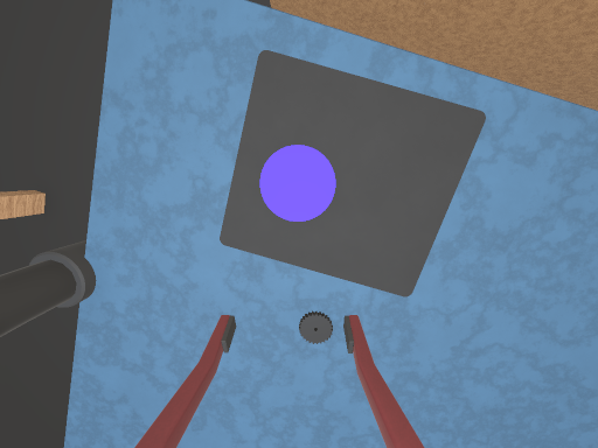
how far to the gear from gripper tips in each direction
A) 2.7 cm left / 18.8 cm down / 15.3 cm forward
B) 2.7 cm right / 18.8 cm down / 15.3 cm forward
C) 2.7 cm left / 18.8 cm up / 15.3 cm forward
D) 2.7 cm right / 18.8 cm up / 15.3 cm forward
B) 2.7 cm right / 18.8 cm down / 15.3 cm forward

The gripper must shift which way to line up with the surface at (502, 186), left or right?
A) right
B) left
A) right

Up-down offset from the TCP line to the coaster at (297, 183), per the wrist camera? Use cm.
1.5 cm up

